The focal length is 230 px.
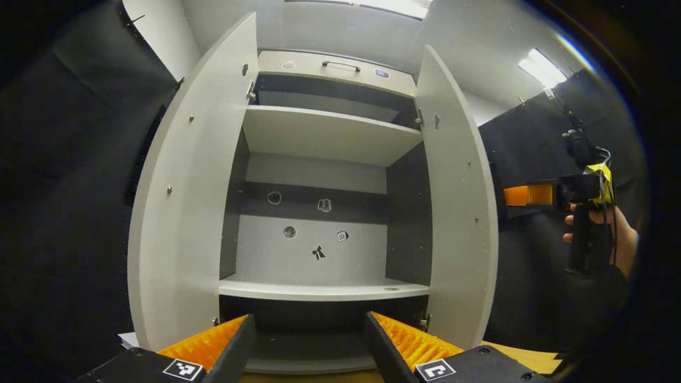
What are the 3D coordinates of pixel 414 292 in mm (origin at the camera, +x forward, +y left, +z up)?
(397, -159, -227)

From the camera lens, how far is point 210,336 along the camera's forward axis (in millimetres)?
85

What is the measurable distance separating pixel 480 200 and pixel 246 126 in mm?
543

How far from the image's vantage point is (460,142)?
39.1 cm

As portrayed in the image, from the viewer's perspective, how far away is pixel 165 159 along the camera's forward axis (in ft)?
0.503

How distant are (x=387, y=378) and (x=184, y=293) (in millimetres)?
227

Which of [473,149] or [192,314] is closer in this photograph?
[192,314]

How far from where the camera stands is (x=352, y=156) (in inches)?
27.00

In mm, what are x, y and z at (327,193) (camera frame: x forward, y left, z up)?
(672, 37, -6)

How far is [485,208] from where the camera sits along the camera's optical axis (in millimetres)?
314

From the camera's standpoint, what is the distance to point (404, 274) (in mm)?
538

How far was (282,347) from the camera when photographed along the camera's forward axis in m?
0.395

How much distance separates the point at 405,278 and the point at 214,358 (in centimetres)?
54.8

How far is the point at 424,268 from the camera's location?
457mm

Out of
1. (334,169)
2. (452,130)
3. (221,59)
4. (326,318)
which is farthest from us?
(334,169)

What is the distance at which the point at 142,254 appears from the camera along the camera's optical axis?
11.5 cm

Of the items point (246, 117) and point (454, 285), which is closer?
point (454, 285)

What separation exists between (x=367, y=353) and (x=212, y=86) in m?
0.675

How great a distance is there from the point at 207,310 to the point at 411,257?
1.559 ft

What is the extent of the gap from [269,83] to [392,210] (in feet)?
1.807

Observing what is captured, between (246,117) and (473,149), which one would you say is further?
(246,117)

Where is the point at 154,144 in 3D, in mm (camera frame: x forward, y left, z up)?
(138, 155, 53)

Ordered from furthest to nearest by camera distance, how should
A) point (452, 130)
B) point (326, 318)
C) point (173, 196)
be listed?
point (326, 318) > point (452, 130) > point (173, 196)
